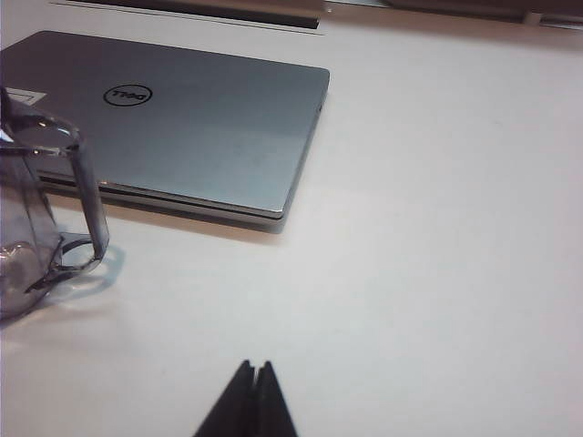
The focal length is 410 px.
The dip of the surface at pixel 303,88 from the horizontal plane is 0°.
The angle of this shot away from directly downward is 47°.
